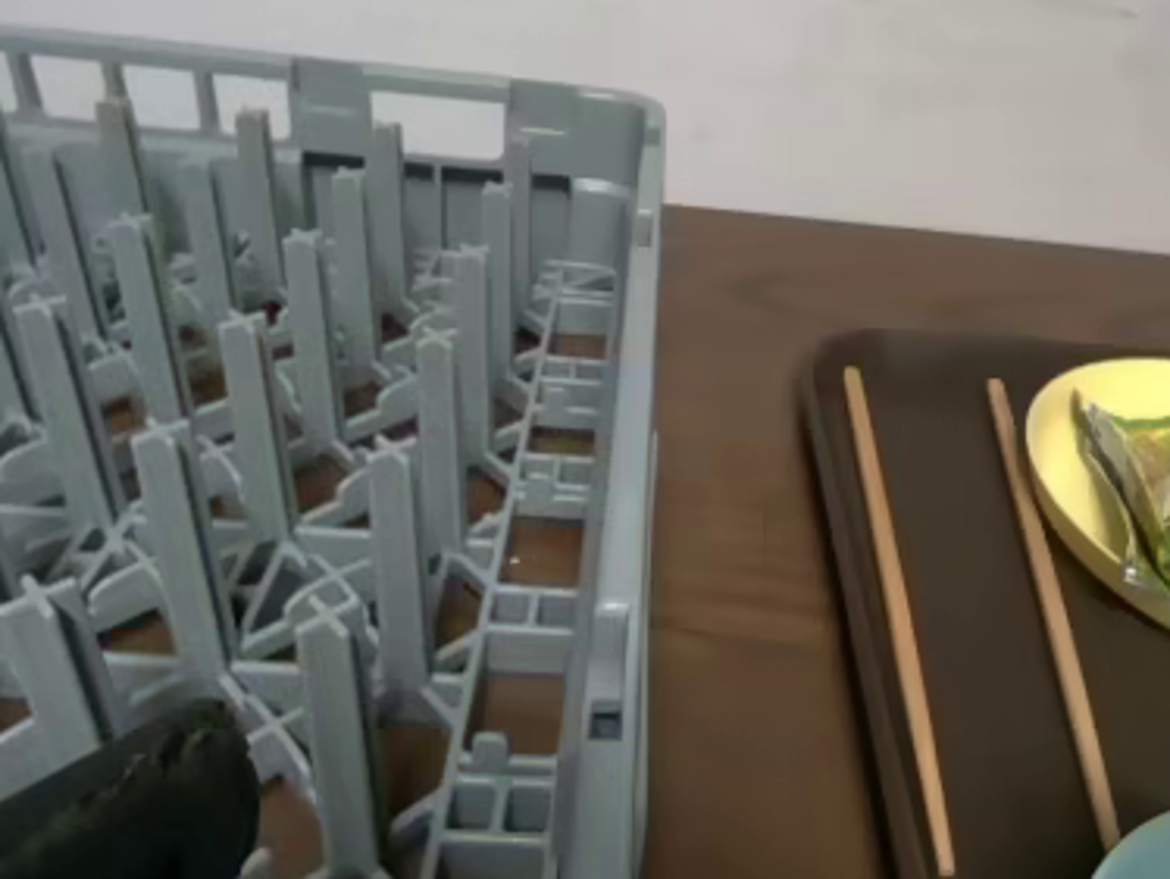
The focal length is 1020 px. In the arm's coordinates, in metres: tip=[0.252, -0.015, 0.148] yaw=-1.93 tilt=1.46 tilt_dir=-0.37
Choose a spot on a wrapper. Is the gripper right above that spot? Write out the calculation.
Wrapper: at (1159, 486)
Where the gripper would land: below the image
Gap right in the image ≈ 0.187 m
Gap up in the image ≈ 0.247 m
Image right, in the arm's axes = (cos(yaw), sin(yaw)) = (cos(-1.93), sin(-1.93)) = (-0.352, -0.936)
Image up, in the arm's axes = (-sin(yaw), cos(yaw)) = (0.936, -0.352)
Move = gap right * image right + gap up * image up = 0.187 * (-0.352, -0.936) + 0.247 * (0.936, -0.352) = (0.165, -0.262) m
New position = tip + move = (0.252, -0.015) + (0.165, -0.262) = (0.417, -0.277) m
Distance to move = sqrt(0.165^2 + (-0.262)^2) = 0.310 m
Lined up (within 0.02 m)? 0.310 >= 0.02, so no
